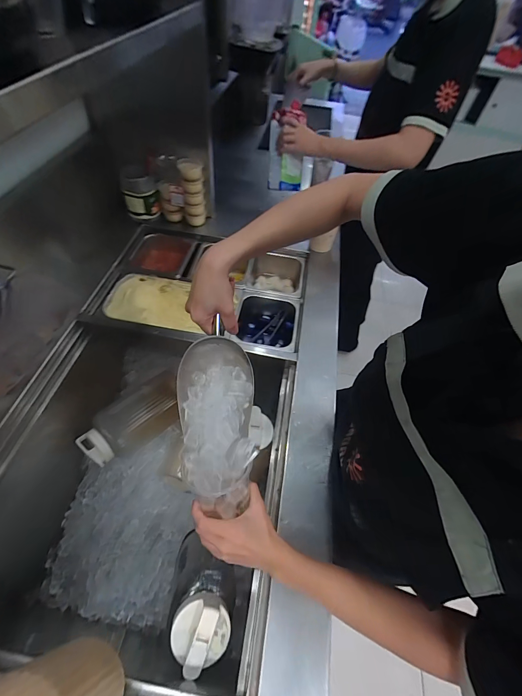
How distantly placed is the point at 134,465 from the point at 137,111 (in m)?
0.924

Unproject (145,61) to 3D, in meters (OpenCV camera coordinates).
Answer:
(-0.227, -0.561, 0.599)

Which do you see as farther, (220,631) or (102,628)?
(102,628)

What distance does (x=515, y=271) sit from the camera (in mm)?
188

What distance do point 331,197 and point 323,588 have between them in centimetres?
46.9

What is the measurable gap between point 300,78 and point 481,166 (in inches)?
42.21

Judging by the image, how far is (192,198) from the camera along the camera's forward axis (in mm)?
846

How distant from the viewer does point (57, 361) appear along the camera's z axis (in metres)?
0.637

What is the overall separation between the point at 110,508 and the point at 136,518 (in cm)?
7.0

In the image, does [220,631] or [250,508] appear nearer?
[250,508]

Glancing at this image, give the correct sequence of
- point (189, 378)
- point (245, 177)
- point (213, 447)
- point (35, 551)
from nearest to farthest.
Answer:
point (213, 447) < point (189, 378) < point (35, 551) < point (245, 177)

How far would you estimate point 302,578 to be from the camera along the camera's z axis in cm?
36.4

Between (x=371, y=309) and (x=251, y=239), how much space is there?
127.1 cm

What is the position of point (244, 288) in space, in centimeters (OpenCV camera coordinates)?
(-4.2, -15.4, 79.5)

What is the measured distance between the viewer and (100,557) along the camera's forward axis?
72.5 cm

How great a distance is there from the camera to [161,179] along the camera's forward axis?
2.711 feet

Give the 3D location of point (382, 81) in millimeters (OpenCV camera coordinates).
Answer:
(372, -811, 932)

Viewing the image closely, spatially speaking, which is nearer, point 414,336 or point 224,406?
point 414,336

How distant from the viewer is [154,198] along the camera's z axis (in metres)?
0.853

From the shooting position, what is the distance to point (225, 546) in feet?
1.253

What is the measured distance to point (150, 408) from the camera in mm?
773

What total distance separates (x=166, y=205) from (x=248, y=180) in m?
0.395

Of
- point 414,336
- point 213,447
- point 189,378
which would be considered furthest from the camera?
point 189,378
